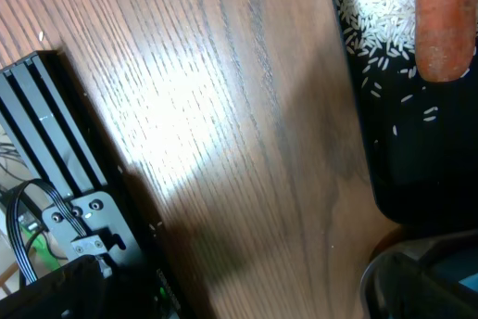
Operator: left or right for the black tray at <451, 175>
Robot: right
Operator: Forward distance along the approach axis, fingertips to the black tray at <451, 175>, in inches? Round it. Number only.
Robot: 4
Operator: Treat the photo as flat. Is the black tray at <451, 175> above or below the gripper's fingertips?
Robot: above
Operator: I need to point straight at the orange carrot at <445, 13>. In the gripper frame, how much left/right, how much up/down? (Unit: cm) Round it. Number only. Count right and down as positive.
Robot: 11, -7
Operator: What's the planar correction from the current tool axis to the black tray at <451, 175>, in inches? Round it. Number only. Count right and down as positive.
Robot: 6, 1
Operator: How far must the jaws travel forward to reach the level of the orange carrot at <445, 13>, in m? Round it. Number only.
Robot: 0.10
